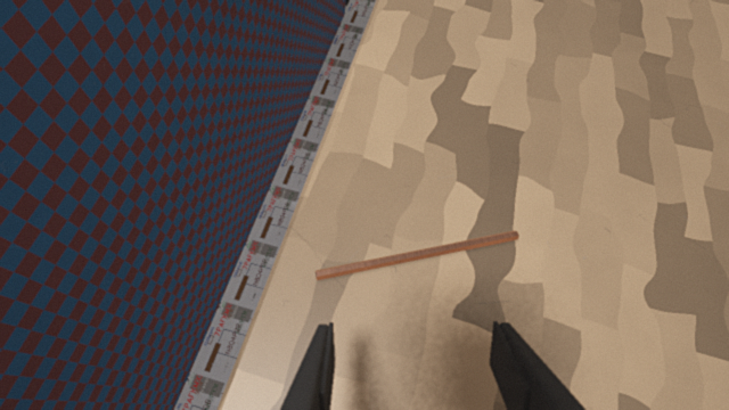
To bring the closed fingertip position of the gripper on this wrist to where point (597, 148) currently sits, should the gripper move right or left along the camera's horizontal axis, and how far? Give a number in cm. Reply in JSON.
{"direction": "right", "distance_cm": 9.1}

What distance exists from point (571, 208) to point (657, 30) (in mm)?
128

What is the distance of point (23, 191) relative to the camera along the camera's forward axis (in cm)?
41.2

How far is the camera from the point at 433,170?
175 millimetres

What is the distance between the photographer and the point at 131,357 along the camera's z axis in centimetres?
69.7

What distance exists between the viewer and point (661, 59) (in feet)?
0.693

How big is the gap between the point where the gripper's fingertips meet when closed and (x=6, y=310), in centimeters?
50.5

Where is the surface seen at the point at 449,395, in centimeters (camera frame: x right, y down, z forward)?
(2.8, 6.2, 13.7)

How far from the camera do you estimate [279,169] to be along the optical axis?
122.5 centimetres

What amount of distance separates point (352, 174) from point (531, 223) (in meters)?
0.074

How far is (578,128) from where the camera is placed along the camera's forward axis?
189mm

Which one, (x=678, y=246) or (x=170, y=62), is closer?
(x=678, y=246)

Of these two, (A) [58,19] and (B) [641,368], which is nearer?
(B) [641,368]

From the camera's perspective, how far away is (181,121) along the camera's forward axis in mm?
656

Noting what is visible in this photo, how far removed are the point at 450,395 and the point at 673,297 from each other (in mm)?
93

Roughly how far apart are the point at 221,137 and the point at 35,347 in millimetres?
451

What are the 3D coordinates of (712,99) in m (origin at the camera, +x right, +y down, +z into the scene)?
(0.167, -0.051, 0.201)

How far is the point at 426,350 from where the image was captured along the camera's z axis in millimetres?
143

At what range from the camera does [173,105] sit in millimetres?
624

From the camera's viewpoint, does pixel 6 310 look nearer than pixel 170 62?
Yes

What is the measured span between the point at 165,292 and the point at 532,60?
2.421ft

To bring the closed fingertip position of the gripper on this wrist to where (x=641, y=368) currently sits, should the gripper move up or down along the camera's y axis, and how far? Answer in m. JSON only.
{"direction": "down", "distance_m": 0.022}

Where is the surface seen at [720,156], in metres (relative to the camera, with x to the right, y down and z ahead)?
(0.158, -0.022, 0.186)

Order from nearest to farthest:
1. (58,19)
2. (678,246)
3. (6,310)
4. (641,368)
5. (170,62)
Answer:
(641,368)
(678,246)
(58,19)
(6,310)
(170,62)

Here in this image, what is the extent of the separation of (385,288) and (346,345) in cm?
2.4

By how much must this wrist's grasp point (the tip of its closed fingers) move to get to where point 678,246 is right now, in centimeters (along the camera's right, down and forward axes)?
(11.2, -1.8, 6.1)

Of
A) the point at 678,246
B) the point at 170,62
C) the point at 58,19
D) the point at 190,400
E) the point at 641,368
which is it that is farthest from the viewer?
the point at 190,400
